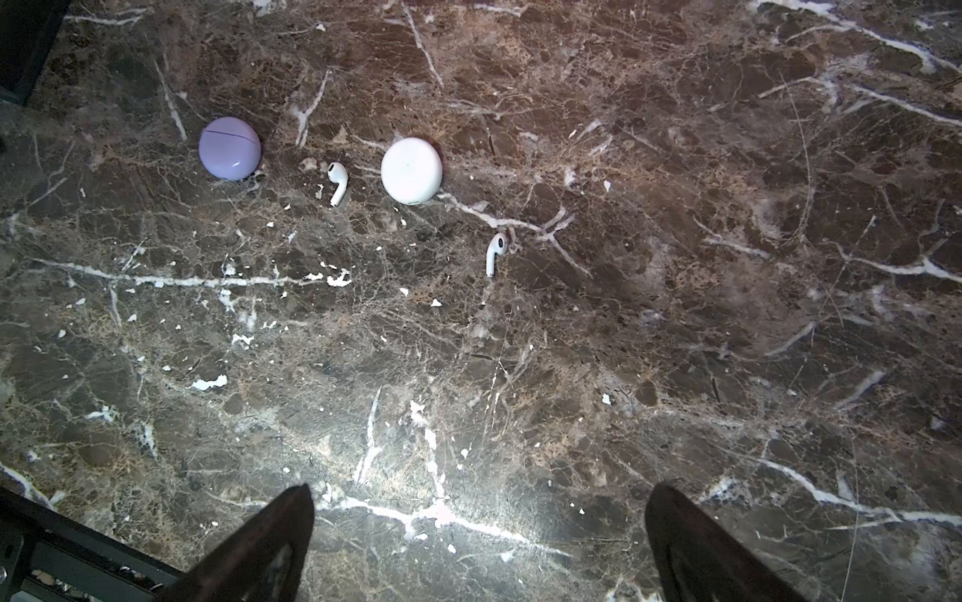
Query: what side of the gripper is the lilac oval case at (x=228, y=147) on, horizontally speaking, in this image?
1: left 2: right
Result: 1
Query: Is the white earbud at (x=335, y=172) located left or right of the gripper in the camera view?
1: right 2: left
Result: 2
Query: Is it true that advancing the gripper 4 inches would make its fingertips overshoot the lilac oval case at (x=228, y=147)?
1: Yes 2: No
Result: 2
Query: Would going 5.4 inches forward take the gripper's fingertips beyond the white earbud?
1: Yes 2: No
Result: 2
